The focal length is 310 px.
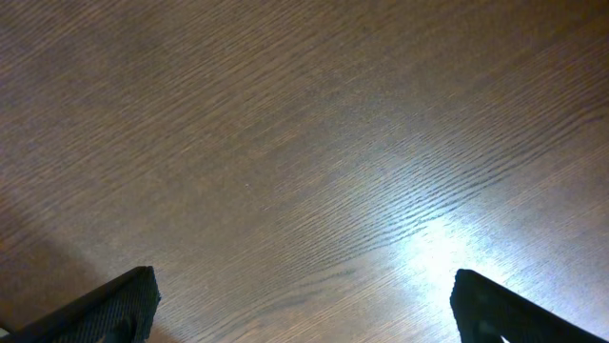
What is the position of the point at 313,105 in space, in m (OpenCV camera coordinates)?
(0.009, -0.051, 0.242)

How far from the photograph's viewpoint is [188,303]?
10.52 inches

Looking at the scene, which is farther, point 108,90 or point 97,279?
point 97,279

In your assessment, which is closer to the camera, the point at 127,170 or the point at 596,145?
the point at 127,170

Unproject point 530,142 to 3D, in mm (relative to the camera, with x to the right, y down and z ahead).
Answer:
(206, -25, 275)

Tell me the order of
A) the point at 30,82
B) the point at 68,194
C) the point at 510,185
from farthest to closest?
the point at 510,185 > the point at 68,194 > the point at 30,82

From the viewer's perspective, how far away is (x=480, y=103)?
0.260m

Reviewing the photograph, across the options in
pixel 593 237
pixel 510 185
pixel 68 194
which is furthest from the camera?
pixel 593 237

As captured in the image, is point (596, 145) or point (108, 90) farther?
point (596, 145)

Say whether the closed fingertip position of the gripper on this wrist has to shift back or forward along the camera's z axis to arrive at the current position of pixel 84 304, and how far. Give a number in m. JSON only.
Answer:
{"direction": "back", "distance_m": 0.027}

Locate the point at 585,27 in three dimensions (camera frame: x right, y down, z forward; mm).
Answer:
(238, -120, 257)

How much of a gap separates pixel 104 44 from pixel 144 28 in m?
0.030

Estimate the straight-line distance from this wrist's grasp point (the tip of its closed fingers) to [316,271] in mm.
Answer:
190

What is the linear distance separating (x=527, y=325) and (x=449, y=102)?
0.225 m

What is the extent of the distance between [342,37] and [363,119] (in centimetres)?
6.5

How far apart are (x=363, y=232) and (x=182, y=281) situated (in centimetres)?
16.1

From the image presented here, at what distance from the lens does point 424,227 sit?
0.281 metres

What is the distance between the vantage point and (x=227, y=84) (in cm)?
23.0

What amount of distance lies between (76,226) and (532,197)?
39.8 centimetres

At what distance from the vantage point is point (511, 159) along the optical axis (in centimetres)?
27.7

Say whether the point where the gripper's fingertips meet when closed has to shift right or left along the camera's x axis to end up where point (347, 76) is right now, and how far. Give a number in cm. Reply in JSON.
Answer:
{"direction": "right", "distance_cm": 3.6}

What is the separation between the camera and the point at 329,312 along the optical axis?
0.946 feet

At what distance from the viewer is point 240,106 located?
0.769 ft

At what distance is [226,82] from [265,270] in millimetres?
159

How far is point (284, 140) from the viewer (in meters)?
0.245

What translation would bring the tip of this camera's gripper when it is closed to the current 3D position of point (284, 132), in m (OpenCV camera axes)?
(-0.013, -0.064, 0.149)

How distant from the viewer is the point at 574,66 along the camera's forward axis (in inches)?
10.39
